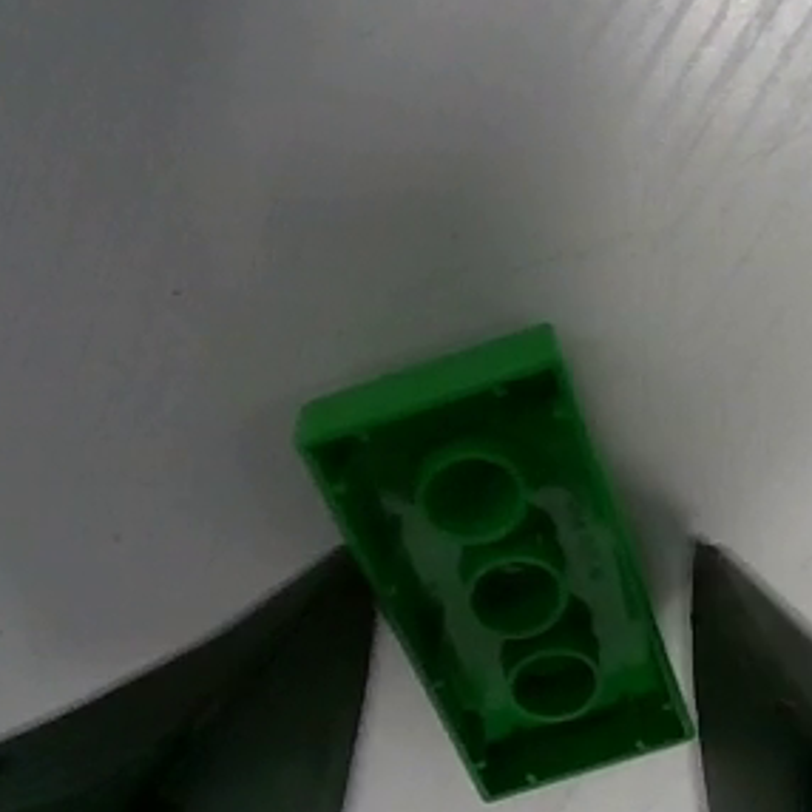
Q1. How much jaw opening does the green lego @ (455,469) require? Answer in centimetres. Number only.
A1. 3.1

